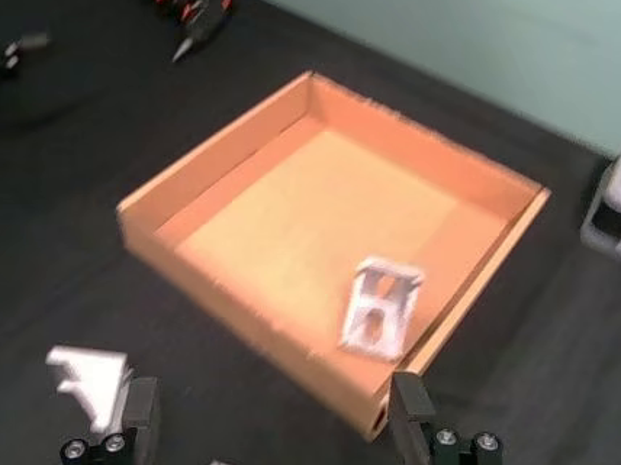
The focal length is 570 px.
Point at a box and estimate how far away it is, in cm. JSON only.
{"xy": [321, 180], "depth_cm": 43.6}
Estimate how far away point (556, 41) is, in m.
0.71
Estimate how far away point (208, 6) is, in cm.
56.6
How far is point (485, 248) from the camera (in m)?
0.40
